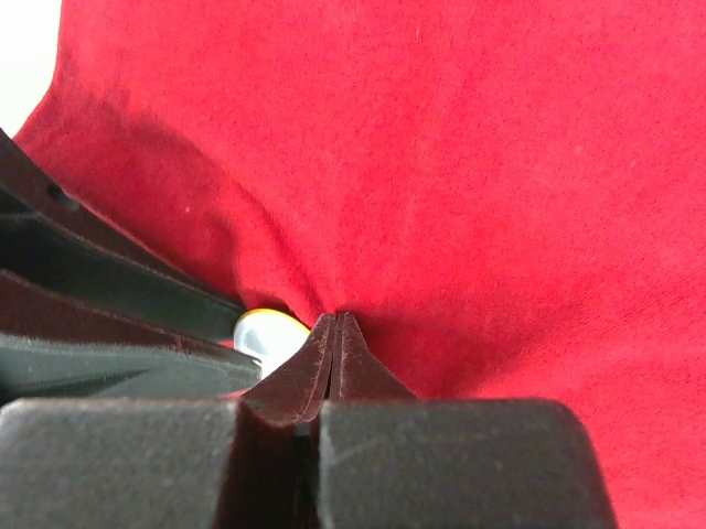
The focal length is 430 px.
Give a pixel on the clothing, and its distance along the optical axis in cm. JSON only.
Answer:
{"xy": [463, 165], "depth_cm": 10.8}

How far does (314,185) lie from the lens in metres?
0.129

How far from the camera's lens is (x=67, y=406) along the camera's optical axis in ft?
0.111

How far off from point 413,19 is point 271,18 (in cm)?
4.0

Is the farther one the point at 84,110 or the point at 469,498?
the point at 84,110

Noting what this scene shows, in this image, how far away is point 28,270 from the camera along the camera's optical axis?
0.409 ft

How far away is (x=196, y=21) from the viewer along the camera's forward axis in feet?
0.410

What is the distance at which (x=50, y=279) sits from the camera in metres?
0.128

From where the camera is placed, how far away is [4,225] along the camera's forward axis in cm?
11.4

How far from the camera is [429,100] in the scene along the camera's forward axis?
0.105 m

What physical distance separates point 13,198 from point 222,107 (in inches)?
2.40

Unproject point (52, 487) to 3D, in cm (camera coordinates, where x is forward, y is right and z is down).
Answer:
(3.0, -2.1, 1.5)

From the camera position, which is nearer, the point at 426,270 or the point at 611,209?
the point at 611,209

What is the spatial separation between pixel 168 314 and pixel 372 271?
0.246 feet

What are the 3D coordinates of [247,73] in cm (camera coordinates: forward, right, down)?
(12.5, -3.1, -5.6)

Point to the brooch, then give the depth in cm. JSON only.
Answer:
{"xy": [268, 331], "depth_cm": 15.9}

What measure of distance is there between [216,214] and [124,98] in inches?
1.99

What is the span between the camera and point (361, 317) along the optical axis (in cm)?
14.0

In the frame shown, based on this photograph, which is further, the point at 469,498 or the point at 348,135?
the point at 348,135
